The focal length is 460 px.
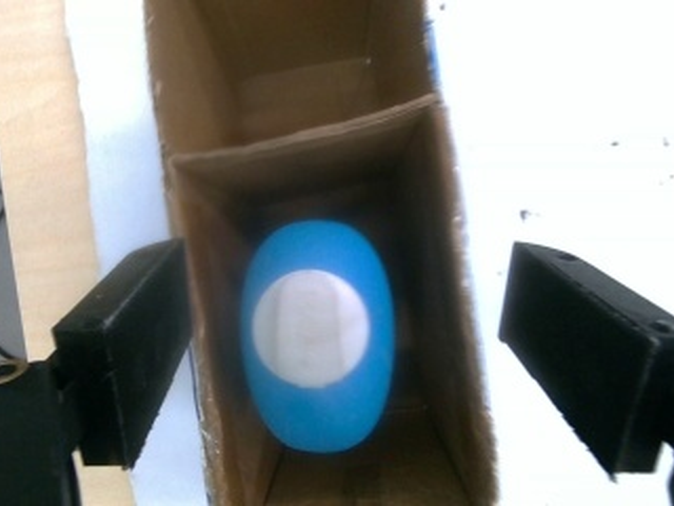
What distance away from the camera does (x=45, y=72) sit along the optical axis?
347 millimetres

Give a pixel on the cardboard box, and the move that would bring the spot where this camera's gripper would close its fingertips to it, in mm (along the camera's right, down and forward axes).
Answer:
[445,262], offset (39, -4, 57)

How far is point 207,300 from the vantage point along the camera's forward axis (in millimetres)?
172

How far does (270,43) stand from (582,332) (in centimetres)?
25.6

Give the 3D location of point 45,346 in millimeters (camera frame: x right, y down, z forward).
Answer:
(-233, 75, 346)

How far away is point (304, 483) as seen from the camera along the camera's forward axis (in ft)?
0.70

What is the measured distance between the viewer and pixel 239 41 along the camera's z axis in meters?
0.27

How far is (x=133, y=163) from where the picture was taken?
0.33m

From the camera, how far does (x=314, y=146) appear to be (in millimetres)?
172

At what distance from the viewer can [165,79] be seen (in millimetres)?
164

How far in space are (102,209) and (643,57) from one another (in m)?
0.39

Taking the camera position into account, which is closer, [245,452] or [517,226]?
[245,452]

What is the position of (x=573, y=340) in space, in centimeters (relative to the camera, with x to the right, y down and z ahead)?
(4.3, 1.6, 8.6)

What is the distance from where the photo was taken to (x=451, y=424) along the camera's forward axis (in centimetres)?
20.9

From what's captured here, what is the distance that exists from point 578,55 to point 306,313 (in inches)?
11.73

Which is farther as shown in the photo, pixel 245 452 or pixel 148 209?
pixel 148 209

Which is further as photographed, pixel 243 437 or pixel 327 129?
pixel 243 437

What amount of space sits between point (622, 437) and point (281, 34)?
0.27 metres
